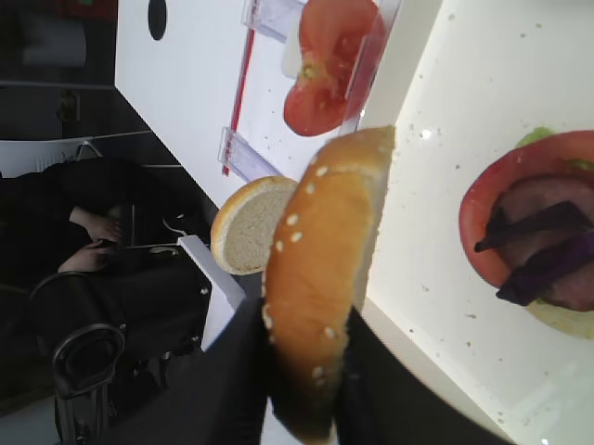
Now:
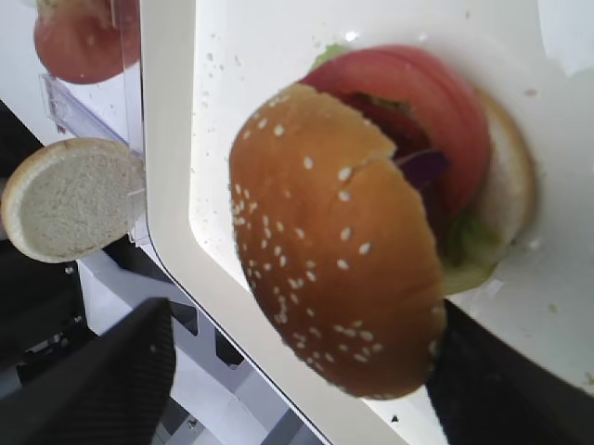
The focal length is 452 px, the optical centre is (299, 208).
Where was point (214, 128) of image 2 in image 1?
[398, 181]
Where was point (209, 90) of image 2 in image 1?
[401, 152]
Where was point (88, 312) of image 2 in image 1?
[205, 334]
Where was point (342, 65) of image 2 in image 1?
[566, 139]
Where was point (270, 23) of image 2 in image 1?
[480, 107]
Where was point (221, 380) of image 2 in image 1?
hidden
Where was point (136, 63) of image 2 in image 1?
[353, 125]
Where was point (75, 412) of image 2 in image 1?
on the gripper
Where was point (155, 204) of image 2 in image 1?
hidden
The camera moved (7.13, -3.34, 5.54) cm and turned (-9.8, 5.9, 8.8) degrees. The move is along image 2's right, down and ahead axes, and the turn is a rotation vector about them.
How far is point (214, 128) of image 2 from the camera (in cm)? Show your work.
Same point in image 1: (398, 181)
Lens distortion: small
Without the rotation = (398, 181) rotated by (9.8, -5.9, -8.8) degrees = (341, 92)
Parallax in x = 341 - 214 = 127 px
Pixels from centre = 341 - 299 = 42 px
Depth = (focal length * move right - pixels from centre * move ahead) / parallax = (452 * 7.13 - 42 * 5.54) / 127 = (3222.76 - 232.68) / 127 = 2990.08 / 127 = 23.5 cm
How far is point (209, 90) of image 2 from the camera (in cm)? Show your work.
Same point in image 1: (401, 152)
Lens distortion: small
Without the rotation = (401, 152) rotated by (9.8, -5.9, -8.8) degrees = (340, 61)
Parallax in x = 340 - 209 = 131 px
Pixels from centre = 340 - 299 = 41 px
Depth = (focal length * move right - pixels from centre * move ahead) / parallax = (452 * 7.13 - 41 * 5.54) / 131 = (3222.76 - 227.14) / 131 = 2995.62 / 131 = 22.9 cm
